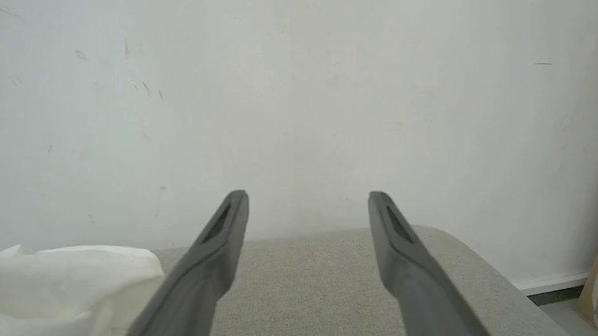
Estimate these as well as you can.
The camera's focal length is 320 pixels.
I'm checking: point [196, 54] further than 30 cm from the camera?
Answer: Yep
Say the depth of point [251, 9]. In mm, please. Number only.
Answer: 437
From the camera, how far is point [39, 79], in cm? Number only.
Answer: 43.9
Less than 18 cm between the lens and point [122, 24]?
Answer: Nope
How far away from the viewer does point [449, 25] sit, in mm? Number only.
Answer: 477
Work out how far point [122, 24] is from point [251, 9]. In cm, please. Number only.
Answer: 17.5
